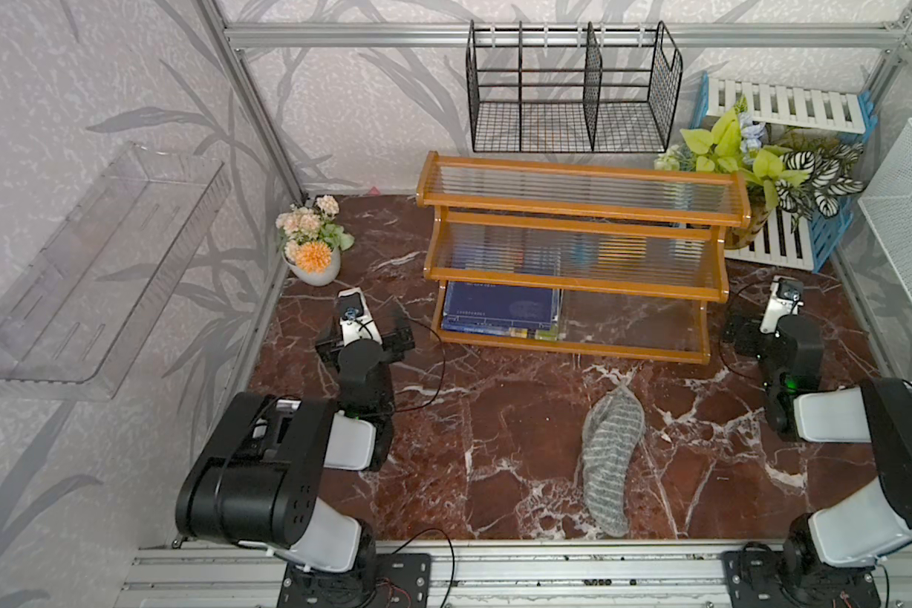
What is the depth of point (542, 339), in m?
0.971
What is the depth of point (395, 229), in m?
1.175
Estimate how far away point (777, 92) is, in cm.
102.4
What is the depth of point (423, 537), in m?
0.793
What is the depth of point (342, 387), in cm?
68.6
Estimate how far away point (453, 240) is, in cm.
105.3
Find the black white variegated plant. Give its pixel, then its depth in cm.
(827, 162), 91.3 cm
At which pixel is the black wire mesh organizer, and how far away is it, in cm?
(558, 88), 107.3 cm
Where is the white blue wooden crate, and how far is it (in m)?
(804, 240), 1.133 m
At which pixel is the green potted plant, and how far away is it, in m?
(733, 142), 0.943 m
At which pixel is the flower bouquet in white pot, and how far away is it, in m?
(311, 239), 0.999 m
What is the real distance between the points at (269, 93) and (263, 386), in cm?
55.6
